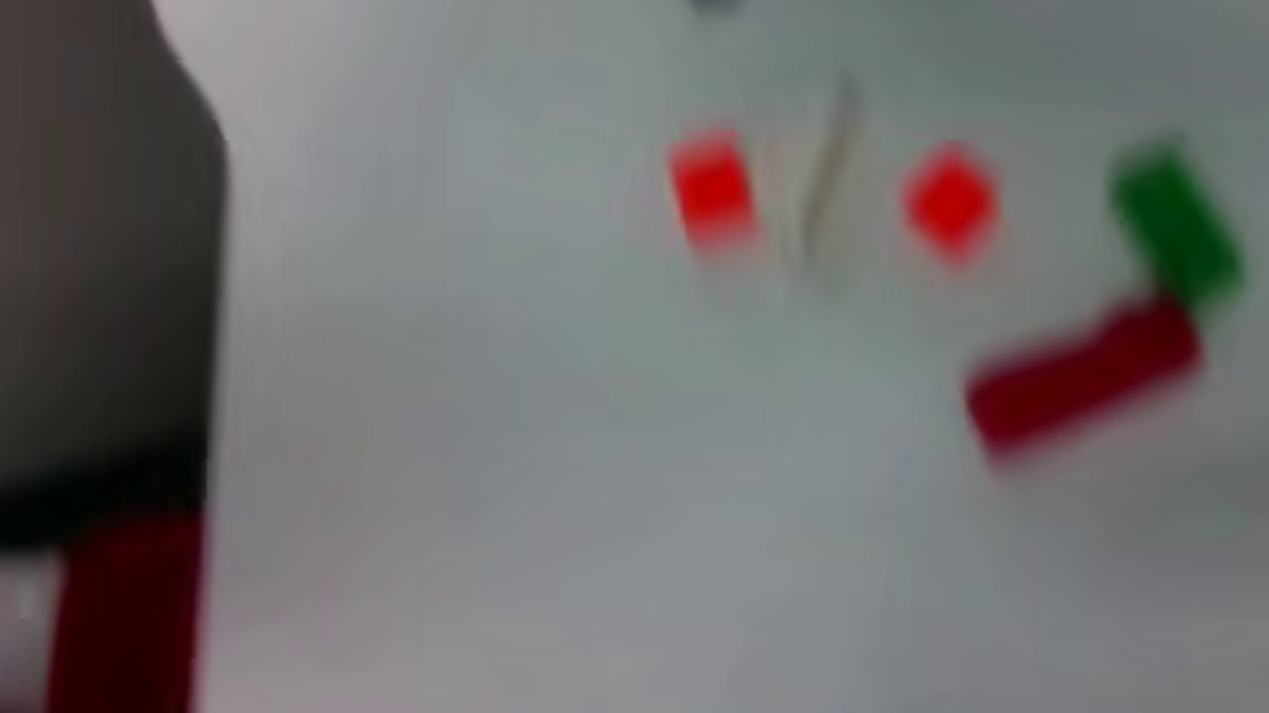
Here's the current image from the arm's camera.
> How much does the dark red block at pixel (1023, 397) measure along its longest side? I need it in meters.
0.049 meters, roughly.
